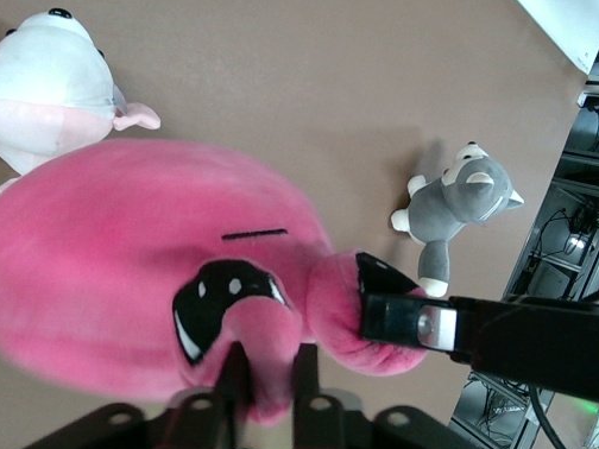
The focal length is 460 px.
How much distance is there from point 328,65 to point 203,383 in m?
0.57

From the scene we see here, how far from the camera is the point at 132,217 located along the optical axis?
0.21 metres

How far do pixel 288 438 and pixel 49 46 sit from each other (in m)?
0.71

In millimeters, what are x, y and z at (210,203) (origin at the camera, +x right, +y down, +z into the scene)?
(-43, -10, 222)

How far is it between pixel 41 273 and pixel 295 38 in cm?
50.9

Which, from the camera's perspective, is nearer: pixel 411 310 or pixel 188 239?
pixel 188 239

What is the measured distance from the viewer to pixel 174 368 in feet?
0.65

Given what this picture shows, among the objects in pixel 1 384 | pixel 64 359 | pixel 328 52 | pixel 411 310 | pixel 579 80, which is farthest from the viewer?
pixel 579 80

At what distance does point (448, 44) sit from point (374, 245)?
37.4 cm

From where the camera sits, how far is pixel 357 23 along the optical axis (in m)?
0.67

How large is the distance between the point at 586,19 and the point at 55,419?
49.68 inches

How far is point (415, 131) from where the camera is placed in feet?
2.64

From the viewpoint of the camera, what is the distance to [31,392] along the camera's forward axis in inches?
21.80

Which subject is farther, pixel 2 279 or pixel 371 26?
pixel 371 26

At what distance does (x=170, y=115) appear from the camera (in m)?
0.55

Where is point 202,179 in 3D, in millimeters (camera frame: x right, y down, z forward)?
(-47, -22, 225)

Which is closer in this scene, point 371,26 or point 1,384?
point 1,384

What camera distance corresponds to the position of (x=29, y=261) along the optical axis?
0.20 metres

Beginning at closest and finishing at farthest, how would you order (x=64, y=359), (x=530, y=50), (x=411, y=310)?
(x=64, y=359), (x=411, y=310), (x=530, y=50)

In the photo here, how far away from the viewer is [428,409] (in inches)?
42.83

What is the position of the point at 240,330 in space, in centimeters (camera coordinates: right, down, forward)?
(-2.0, 3.6, 15.6)

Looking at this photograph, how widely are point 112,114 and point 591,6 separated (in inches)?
43.36

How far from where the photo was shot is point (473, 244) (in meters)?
1.01
